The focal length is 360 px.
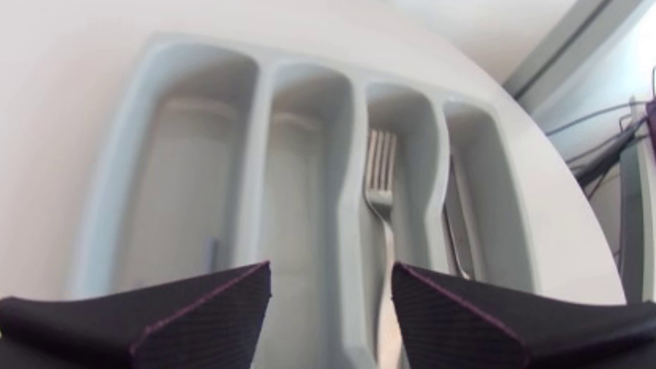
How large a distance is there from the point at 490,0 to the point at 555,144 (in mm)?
448

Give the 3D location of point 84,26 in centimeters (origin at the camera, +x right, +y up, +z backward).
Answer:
(-24.1, 15.4, -27.1)

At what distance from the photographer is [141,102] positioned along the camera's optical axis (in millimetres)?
204

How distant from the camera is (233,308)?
0.09 m

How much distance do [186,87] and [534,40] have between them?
718mm

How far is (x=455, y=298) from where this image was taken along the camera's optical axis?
0.08 meters

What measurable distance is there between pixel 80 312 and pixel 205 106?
22.8cm

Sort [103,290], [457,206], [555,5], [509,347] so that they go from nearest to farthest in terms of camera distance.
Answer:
[509,347] → [103,290] → [457,206] → [555,5]

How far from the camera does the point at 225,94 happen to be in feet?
0.83

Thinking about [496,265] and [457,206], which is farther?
[457,206]

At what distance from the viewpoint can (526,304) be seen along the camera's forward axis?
0.07 metres

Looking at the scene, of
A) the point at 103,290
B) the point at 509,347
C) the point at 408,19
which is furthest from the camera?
the point at 408,19

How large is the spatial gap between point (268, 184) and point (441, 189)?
4.77 inches

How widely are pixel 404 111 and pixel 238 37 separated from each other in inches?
6.89

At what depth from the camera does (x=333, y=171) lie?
24.6 cm

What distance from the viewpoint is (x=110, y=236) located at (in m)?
0.17

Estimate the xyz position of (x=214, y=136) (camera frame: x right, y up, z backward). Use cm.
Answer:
(-8.3, 3.4, -25.2)

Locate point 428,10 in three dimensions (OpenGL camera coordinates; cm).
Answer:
(17.4, 30.3, -55.8)

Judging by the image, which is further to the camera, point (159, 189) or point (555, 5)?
point (555, 5)

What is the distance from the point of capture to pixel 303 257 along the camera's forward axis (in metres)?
0.23

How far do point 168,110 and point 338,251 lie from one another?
0.16 metres

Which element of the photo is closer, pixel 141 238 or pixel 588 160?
pixel 141 238

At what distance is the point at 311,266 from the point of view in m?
0.23
